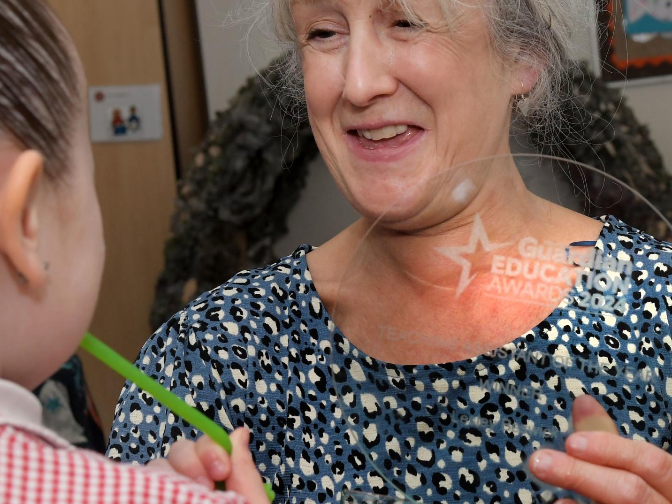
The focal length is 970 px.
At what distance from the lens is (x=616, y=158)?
229 cm

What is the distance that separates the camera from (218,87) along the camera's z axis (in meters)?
3.51

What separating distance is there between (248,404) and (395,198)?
11.6 inches

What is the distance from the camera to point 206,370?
3.72 feet

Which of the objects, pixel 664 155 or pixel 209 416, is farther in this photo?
pixel 664 155

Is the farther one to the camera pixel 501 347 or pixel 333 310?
pixel 333 310

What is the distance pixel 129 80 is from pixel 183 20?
0.36m

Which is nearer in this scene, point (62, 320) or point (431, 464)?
point (62, 320)

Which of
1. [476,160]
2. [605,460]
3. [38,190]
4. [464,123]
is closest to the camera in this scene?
[38,190]

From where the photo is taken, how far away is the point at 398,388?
89 cm

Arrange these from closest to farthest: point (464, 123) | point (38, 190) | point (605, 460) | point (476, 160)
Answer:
point (38, 190)
point (605, 460)
point (476, 160)
point (464, 123)

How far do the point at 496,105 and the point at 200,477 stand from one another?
59 centimetres

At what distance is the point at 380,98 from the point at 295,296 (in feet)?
0.91

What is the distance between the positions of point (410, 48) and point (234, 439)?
1.61 ft

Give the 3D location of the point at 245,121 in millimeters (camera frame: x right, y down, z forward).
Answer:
(-263, -377, 2781)

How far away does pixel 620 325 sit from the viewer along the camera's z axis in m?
0.83

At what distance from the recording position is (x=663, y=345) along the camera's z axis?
828mm

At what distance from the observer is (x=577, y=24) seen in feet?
3.91

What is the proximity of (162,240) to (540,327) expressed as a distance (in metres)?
2.61

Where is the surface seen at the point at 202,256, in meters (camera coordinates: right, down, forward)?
(-0.39, 0.01, 2.83)

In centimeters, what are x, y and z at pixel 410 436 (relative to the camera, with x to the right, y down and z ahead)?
(7, 16, 88)

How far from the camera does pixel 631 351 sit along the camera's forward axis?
82 centimetres

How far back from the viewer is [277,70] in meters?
1.42
